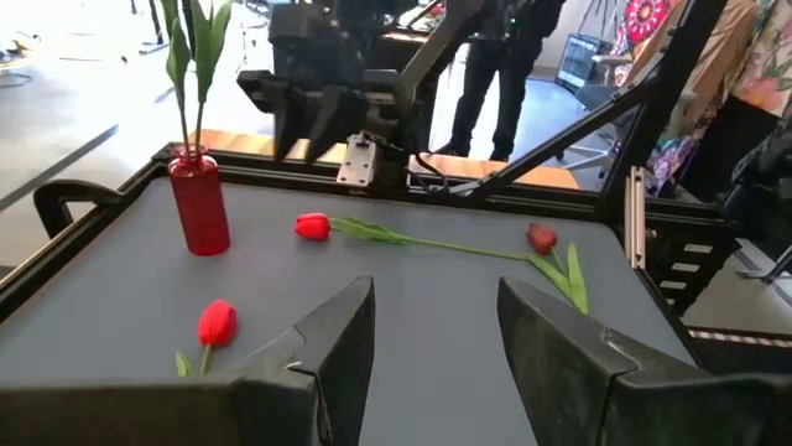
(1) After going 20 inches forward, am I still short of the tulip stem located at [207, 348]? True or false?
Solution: False.
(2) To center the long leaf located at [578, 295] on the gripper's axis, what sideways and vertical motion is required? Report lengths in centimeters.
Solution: Right 20.9 centimeters / down 19.4 centimeters.
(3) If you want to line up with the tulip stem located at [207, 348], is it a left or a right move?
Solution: Left.
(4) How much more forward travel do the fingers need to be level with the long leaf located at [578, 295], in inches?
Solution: 13.4 inches.
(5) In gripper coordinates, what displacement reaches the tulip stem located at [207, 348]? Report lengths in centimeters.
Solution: Left 19.6 centimeters / down 18.4 centimeters / forward 22.1 centimeters.
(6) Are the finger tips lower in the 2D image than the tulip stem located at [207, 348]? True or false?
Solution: False.
